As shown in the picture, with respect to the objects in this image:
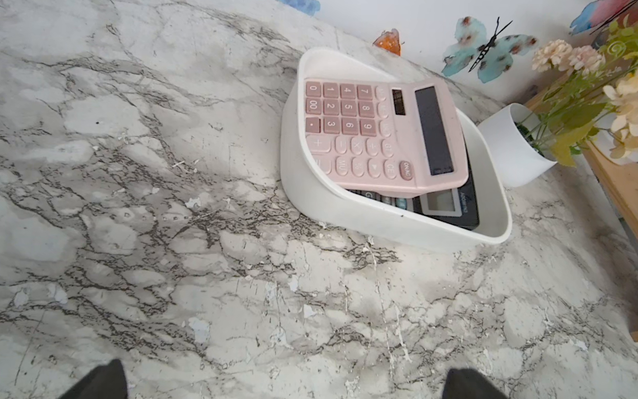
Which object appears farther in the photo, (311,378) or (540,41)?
(540,41)

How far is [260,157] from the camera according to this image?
1.060ft

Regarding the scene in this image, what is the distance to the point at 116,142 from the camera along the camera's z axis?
0.833 feet

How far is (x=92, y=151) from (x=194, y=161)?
0.251 ft

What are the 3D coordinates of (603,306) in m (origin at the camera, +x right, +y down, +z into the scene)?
(0.387, 0.136, 0.525)

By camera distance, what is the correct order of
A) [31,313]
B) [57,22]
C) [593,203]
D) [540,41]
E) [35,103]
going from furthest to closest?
[593,203] → [540,41] → [57,22] → [35,103] → [31,313]

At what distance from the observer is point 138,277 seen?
0.735ft

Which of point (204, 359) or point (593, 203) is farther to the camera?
point (593, 203)

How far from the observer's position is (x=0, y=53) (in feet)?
0.768

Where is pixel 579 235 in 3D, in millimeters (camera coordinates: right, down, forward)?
(400, 51, 586)

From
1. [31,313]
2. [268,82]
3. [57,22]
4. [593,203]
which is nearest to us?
[31,313]

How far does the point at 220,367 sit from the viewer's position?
0.229 metres

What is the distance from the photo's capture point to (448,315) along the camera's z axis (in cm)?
36.0

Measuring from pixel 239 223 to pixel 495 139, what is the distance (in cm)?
38.2

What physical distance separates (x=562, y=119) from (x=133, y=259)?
527 mm

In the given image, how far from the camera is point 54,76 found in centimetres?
24.9

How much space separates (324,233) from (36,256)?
21.9 cm

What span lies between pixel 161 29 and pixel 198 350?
283 mm

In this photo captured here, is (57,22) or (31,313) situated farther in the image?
(57,22)

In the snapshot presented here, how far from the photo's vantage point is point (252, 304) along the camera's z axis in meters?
0.259

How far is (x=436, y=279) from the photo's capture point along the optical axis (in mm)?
374

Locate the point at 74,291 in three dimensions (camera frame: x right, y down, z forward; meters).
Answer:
(-0.153, 0.054, 0.202)

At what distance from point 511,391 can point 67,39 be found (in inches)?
19.87
